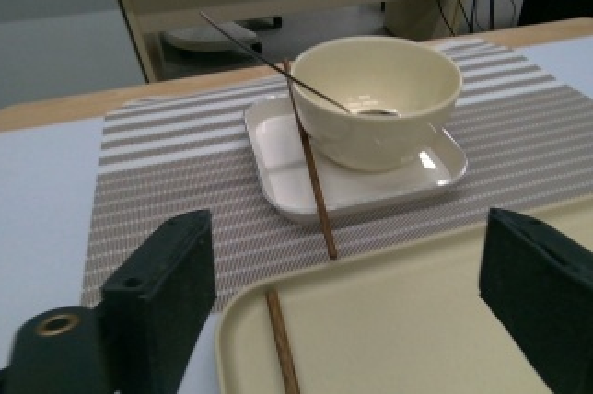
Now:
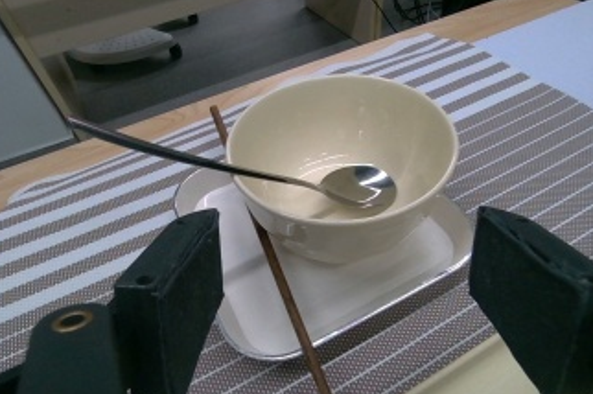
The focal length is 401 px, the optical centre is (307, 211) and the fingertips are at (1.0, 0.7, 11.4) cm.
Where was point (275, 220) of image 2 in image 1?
[318, 116]
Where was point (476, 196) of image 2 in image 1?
[481, 152]
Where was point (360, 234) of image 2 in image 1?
[374, 130]
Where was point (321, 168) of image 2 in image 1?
[357, 109]
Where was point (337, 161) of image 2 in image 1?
[371, 106]
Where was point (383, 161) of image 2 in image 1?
[408, 109]
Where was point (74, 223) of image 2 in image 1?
[168, 123]
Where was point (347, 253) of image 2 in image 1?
[365, 156]
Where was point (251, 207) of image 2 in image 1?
[301, 111]
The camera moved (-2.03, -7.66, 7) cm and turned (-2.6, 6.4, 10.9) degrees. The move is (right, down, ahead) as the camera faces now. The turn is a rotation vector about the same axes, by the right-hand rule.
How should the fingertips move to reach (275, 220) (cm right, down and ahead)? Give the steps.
Same point in image 1: (318, 116)
Lens distortion: small
Without the rotation = (318, 116) rotated by (2.6, -6.4, -10.9) degrees = (253, 100)
Shift in y = 100 - 220 = -120 px
Pixels from centre = 100 - 211 = -111 px
Depth = (focal length · move down - pixels from centre · move ahead) / shift = (401 · (-7.66) - (-111) · 7) / (-120) = (-3071.66 - (-777)) / (-120) = -2294.66 / (-120) = 19.1 cm
Right of the camera = (x - centre x) · depth / focal length = (275 - 307) · 19.1 / 401 = -1.5 cm
Down from the camera = (y - centre y) · depth / focal length = (220 - 211) · 19.1 / 401 = 0.4 cm
Offset = (right, down, depth) - fingertips = (-1.5, 0.4, 19.1) - (1.0, 0.7, 11.4) = (-2.5, -0.3, 7.7) cm
Would the fingertips close on that exact spot? no
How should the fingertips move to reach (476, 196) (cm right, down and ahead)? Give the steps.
Same point in image 1: (481, 152)
Lens distortion: small
Without the rotation = (481, 152) rotated by (2.6, -6.4, -10.9) degrees = (416, 109)
Shift in y = 109 - 196 = -87 px
Pixels from centre = 109 - 211 = -102 px
Depth = (focal length · move down - pixels from centre · move ahead) / shift = (401 · (-7.66) - (-102) · 7) / (-87) = (-3071.66 - (-714)) / (-87) = -2357.66 / (-87) = 27.1 cm
Right of the camera = (x - centre x) · depth / focal length = (476 - 307) · 27.1 / 401 = 11.4 cm
Down from the camera = (y - centre y) · depth / focal length = (196 - 211) · 27.1 / 401 = -1.0 cm
Offset = (right, down, depth) - fingertips = (11.4, -1.0, 27.1) - (1.0, 0.7, 11.4) = (10.4, -1.7, 15.7) cm
Would the fingertips close on that exact spot? no
